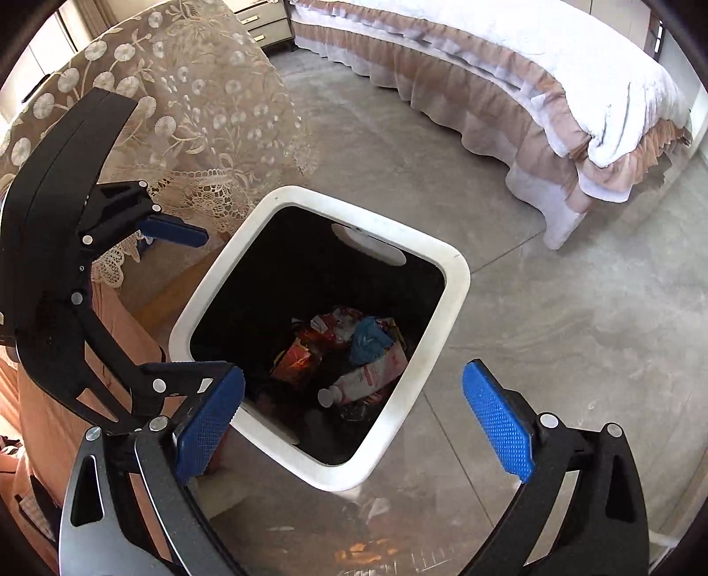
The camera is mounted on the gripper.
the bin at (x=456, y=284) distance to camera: 19.1 cm
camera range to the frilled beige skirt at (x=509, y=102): 37.2 cm
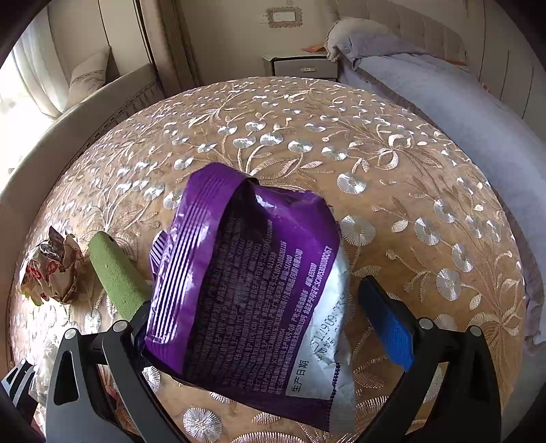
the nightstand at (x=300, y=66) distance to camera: 107.3 cm
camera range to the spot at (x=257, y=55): 125.6 cm
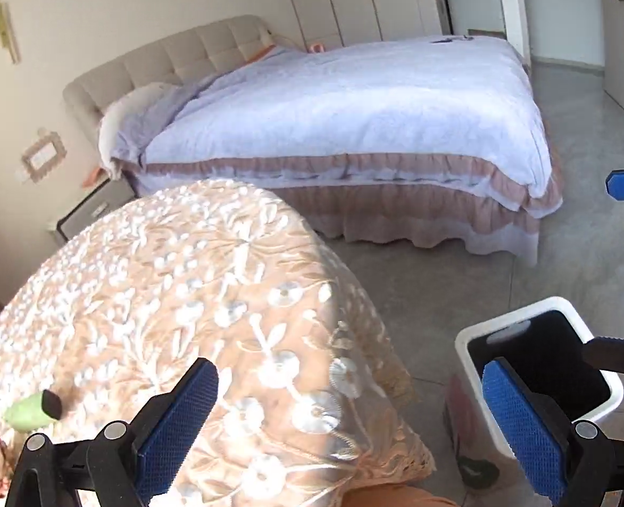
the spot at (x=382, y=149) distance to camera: 78.1 cm
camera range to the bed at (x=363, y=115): 76.8 cm
